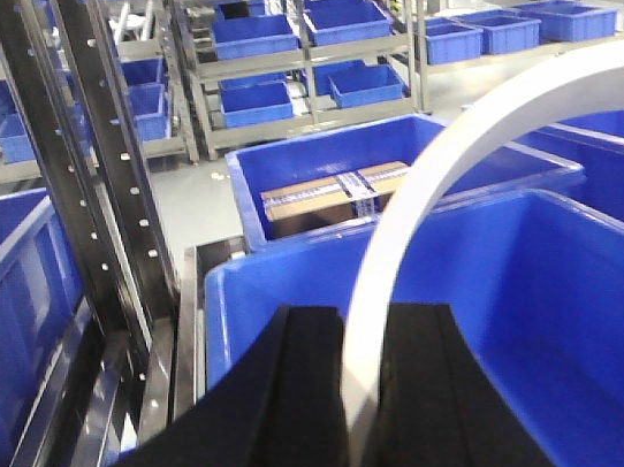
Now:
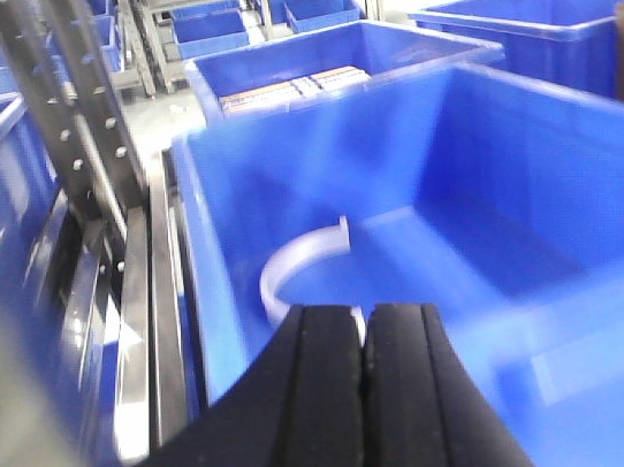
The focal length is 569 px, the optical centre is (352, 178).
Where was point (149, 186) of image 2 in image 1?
[179, 294]
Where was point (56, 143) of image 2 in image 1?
[85, 243]
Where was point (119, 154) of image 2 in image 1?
[149, 256]
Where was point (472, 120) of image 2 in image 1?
[554, 259]
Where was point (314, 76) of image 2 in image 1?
[361, 172]
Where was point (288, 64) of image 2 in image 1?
[334, 158]
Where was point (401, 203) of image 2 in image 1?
hidden
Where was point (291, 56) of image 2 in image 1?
[338, 149]
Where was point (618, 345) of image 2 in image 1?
out of view
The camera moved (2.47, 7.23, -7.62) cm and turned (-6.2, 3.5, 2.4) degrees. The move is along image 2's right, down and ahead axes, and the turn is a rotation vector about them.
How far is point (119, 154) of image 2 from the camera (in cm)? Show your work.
Match in image 1: (149, 256)
Lens distortion: small
With the camera's turn undone = (149, 256) rotated by (6.2, -3.5, -2.4) degrees = (113, 204)
Shift in y = 204 − 154 = 50 px
Pixels from centre = 204 − 178 = 26 px
Depth = (focal length × move down − pixels from centre × move ahead) / shift = (569 × 7.23 − 26 × (-7.62)) / 50 = (4113.87 − (-198.12)) / 50 = 4311.99 / 50 = 86.2 cm
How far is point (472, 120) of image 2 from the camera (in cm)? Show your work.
Match in image 1: (554, 259)
Lens distortion: small
With the camera's turn undone = (554, 259) rotated by (6.2, -3.5, -2.4) degrees = (516, 188)
Shift in y = 188 − 120 = 68 px
Pixels from centre = 188 − 178 = 10 px
Depth = (focal length × move down − pixels from centre × move ahead) / shift = (569 × 7.23 − 10 × (-7.62)) / 68 = (4113.87 − (-76.2)) / 68 = 4190.07 / 68 = 61.6 cm
